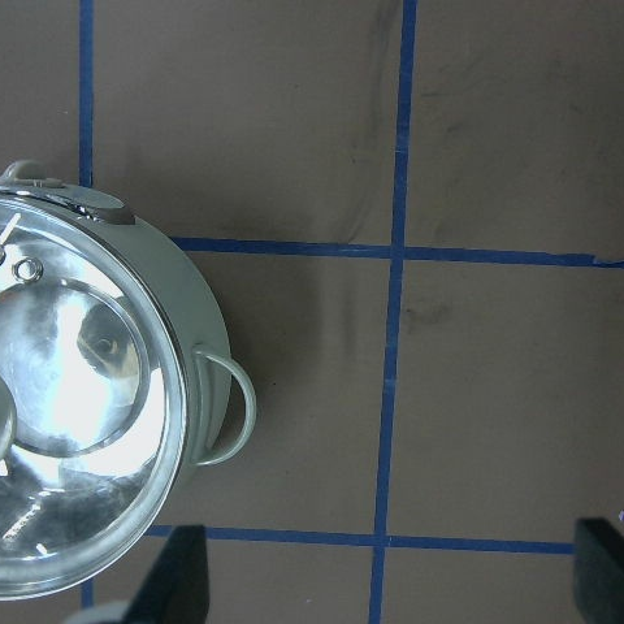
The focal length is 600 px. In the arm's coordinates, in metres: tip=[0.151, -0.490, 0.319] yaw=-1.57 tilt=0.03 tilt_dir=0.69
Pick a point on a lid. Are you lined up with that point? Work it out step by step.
Lid: pixel (65, 377)
Spot straight below the gripper: (364, 356)
Offset right in the image ≈ -0.212 m
Offset up in the image ≈ -0.004 m
Image right, in the arm's axes = (cos(yaw), sin(yaw)) = (cos(-1.57), sin(-1.57)) = (0.001, -1.000)
Image up, in the arm's axes = (-sin(yaw), cos(yaw)) = (1.000, 0.001)
Move = offset right * image right + offset up * image up = -0.212 * (0.001, -1.000) + (-0.004) * (1.000, 0.001) = (-0.004, 0.212) m
Goal = tip + move = (0.151, -0.490) + (-0.004, 0.212) = (0.147, -0.278) m
Length of the move = sqrt((-0.004)^2 + 0.212^2) = 0.212 m
Lined up (within 0.02 m)? 0.212 >= 0.02, so no
